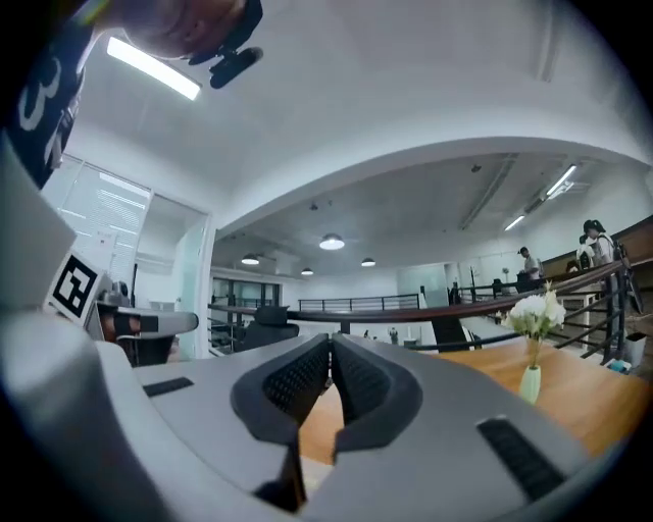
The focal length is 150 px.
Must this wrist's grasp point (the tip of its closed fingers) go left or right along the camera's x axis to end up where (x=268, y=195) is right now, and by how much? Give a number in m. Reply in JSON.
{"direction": "left", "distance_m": 0.691}

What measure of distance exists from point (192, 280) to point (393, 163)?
288.9cm

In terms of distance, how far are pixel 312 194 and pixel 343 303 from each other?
6.65 metres

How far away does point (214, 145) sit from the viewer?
204.5cm

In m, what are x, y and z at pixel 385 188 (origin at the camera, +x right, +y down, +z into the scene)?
(1.296, -1.647, 3.258)

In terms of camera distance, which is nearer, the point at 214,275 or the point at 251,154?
the point at 251,154

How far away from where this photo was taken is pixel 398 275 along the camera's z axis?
271.57 inches

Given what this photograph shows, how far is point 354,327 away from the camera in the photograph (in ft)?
27.74

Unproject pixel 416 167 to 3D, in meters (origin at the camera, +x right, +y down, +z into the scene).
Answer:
(1.783, -1.866, 2.618)

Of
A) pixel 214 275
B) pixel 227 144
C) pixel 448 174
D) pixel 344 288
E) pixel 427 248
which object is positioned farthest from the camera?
pixel 344 288

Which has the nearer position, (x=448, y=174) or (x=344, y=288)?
(x=448, y=174)

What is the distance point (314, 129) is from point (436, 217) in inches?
186.90

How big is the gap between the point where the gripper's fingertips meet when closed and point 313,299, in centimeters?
833.6

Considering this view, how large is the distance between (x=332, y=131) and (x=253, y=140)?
64.95 inches

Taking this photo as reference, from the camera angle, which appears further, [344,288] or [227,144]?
[344,288]

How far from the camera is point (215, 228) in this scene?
2.11 meters

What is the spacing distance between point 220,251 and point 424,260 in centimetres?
751.8

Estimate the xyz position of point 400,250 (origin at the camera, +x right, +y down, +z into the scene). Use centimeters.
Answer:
(297.0, -38.3, 606.8)

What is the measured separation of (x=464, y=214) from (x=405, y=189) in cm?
289.7

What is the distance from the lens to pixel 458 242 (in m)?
5.12

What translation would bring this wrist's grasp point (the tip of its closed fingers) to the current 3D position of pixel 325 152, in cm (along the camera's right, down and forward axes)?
(-2.2, -113.3, 126.7)

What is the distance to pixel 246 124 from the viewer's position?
1836 millimetres

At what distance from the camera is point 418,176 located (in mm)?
2861

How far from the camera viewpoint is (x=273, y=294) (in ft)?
26.35

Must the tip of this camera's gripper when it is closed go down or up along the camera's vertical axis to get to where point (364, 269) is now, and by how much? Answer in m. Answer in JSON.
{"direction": "down", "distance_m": 0.439}

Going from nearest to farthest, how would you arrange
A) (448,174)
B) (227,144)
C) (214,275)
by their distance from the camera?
(227,144), (448,174), (214,275)

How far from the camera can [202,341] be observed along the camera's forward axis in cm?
162.8
